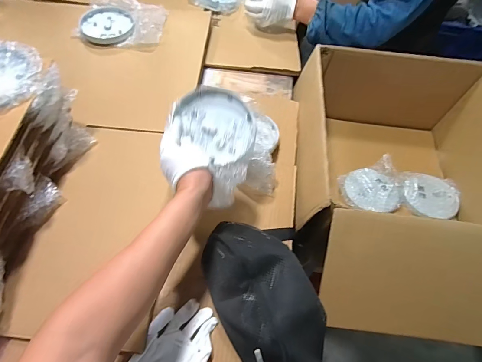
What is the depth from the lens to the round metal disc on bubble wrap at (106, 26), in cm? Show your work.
Edges: (79, 26), (134, 26)
Physical size across the view ≈ 14.4 cm
Apparent size = 134 - 79 = 55 px
Focal length ≈ 300 px
Distance from the camera = focal length · physical size / apparent size = 300 · 14.4 / 55 = 78.5 cm
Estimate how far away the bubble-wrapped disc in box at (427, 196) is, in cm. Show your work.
Edges: (402, 195), (460, 195)
Physical size across the view ≈ 14.8 cm
Apparent size = 460 - 402 = 58 px
Distance from the camera = focal length · physical size / apparent size = 300 · 14.8 / 58 = 76.6 cm
